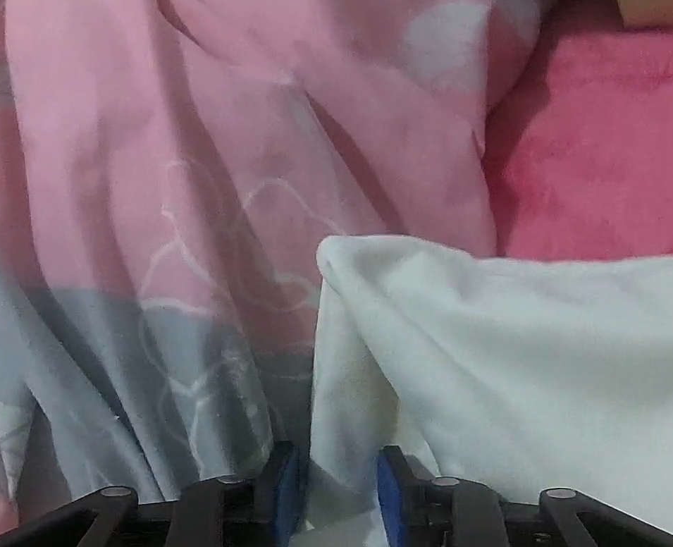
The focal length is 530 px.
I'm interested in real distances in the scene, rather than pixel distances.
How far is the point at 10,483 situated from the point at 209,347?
3.52 inches

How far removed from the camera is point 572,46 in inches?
9.87

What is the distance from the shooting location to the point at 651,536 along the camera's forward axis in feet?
0.209

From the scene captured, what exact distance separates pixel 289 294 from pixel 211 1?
5.32 inches

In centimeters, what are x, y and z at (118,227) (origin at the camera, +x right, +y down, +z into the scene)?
(-6.6, -1.5, 15.0)

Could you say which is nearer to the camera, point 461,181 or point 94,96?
point 94,96

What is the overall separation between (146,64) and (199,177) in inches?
1.99

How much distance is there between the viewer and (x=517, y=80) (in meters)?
0.259

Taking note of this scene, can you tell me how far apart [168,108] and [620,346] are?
14.7cm

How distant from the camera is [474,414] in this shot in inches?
4.60

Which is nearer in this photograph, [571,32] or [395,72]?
[395,72]

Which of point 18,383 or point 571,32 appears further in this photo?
point 571,32

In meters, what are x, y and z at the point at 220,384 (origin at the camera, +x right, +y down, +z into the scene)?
(-0.033, 0.031, 0.145)

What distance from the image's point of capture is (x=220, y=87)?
0.553ft

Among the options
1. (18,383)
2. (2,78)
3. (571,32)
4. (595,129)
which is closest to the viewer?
(18,383)

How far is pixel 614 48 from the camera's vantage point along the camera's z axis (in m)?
0.229

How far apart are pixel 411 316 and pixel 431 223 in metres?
0.071

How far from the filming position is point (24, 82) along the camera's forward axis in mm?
173

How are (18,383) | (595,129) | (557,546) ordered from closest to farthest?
(557,546) → (18,383) → (595,129)

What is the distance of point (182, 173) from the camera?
6.10 inches

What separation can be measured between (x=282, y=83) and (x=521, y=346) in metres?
0.121

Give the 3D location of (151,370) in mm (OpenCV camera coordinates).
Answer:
(-54, 27, 145)

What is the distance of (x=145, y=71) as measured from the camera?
0.164 m
